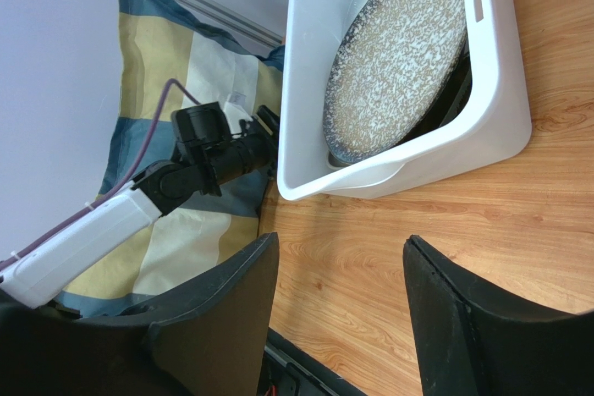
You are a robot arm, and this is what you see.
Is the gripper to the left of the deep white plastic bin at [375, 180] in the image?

Yes

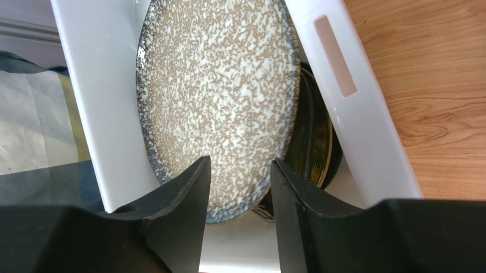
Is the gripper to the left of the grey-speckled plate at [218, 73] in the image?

No

